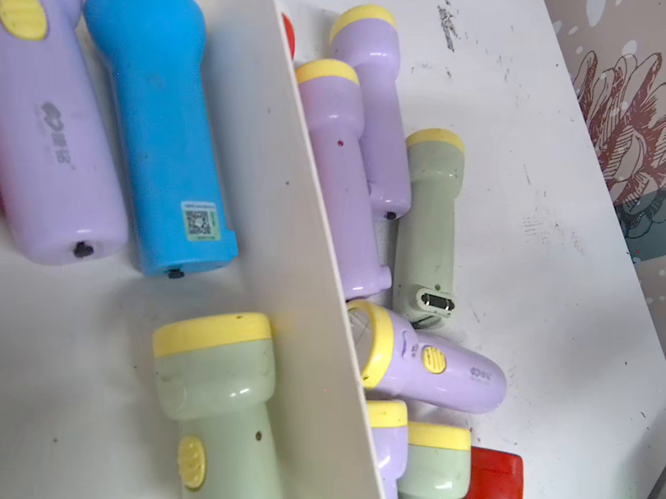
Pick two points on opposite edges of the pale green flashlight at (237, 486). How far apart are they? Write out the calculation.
Actual size ≈ 3.5 cm
Opposite edges: (182, 493), (280, 482)
Size in pixels = sqrt((280 - 182)^2 + (493 - 482)^2) = 99 px
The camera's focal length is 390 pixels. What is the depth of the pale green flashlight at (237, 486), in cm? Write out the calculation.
Distance = focal length * actual size / size in pixels = 390 * 3.5 / 99 = 13.8 cm
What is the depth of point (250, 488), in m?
0.141
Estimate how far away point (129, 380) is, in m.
0.159
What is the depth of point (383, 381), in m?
0.188
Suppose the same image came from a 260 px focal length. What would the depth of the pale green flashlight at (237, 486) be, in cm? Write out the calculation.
Distance = focal length * actual size / size in pixels = 260 * 3.5 / 99 = 9.2 cm
